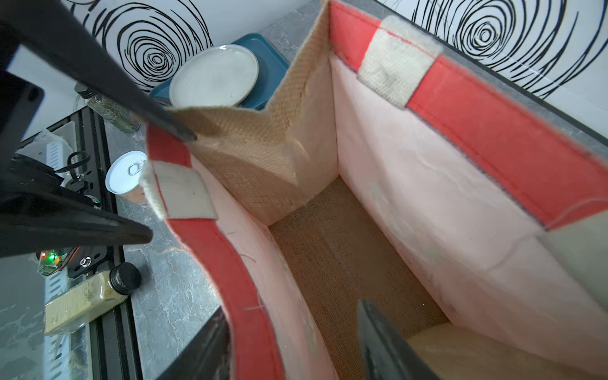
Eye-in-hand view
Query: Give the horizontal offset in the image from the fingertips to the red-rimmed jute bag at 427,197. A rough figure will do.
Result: Right 10 cm
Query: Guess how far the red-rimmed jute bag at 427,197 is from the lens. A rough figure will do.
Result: 16 cm
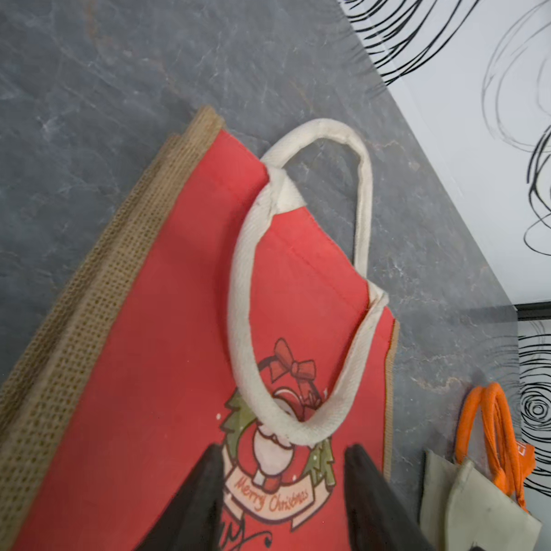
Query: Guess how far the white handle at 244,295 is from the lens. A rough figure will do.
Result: 18 cm
